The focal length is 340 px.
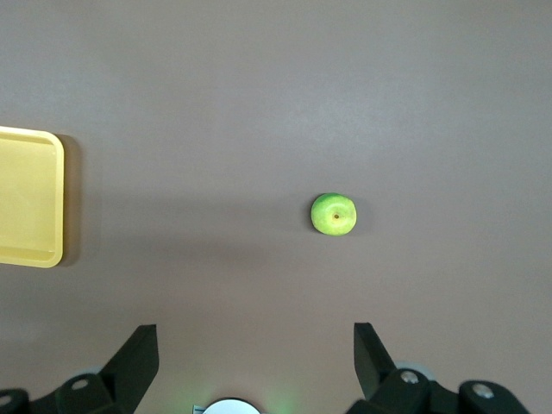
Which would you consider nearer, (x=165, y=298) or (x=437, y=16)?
(x=437, y=16)

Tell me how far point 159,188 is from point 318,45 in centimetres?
40.0

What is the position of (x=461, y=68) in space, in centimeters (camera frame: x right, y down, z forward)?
(33.3, -25.3, 59.8)

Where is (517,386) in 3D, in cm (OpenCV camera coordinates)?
(50.6, 37.7, 69.8)

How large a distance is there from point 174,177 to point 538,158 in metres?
0.69

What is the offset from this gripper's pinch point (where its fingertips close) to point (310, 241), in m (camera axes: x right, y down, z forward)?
(0.074, 0.006, 0.495)

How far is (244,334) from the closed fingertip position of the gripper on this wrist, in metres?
0.57

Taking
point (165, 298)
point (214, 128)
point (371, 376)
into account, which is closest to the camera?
point (371, 376)

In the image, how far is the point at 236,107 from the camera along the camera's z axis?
620 millimetres

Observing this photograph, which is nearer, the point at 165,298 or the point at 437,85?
the point at 437,85

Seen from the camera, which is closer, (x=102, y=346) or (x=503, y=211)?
(x=503, y=211)

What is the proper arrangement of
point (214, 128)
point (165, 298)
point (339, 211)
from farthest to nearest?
point (165, 298) → point (214, 128) → point (339, 211)

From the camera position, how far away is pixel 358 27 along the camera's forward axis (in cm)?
59.2

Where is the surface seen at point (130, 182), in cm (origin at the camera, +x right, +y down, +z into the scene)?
(-28.7, -5.0, 64.7)

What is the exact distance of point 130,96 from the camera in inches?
24.45

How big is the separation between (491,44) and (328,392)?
749 millimetres

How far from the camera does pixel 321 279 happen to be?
2.199ft

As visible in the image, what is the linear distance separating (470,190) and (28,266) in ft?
2.94

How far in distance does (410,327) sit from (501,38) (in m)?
0.57

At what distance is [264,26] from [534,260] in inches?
27.02

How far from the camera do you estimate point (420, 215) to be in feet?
2.11

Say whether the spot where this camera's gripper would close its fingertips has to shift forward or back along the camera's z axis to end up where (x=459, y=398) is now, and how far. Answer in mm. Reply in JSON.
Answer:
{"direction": "back", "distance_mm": 65}

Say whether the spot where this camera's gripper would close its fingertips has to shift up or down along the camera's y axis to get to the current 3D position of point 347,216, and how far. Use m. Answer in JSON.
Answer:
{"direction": "up", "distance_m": 0.045}

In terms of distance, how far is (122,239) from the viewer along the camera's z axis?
667mm

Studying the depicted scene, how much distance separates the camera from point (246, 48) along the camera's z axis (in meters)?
0.60

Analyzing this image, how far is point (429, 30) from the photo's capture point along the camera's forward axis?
589 millimetres

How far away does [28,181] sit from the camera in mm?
648
